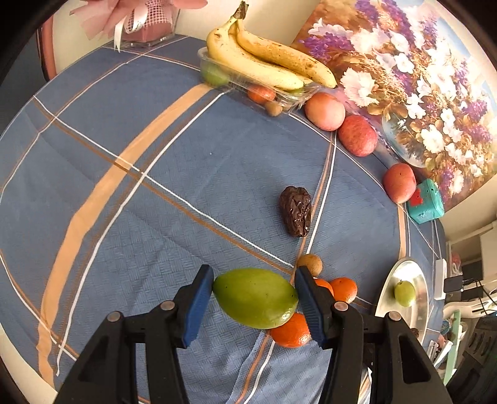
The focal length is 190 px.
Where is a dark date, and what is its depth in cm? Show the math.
Position in the image: (295, 206)
Opposite edges: (295, 187), (295, 236)
Size in pixels = 236 − 187 = 49 px
Real size ≈ 5.2 cm
Distance from the camera = focal length × real size / size in pixels = 190 × 5.2 / 49 = 20.2 cm
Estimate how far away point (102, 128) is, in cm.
17.0
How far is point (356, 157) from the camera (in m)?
0.307
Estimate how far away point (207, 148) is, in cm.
20.8
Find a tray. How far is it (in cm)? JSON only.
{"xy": [406, 269], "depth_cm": 24.6}
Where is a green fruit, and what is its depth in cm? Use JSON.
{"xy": [256, 298], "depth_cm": 9.6}
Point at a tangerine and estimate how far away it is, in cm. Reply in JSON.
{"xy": [294, 334], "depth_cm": 14.5}
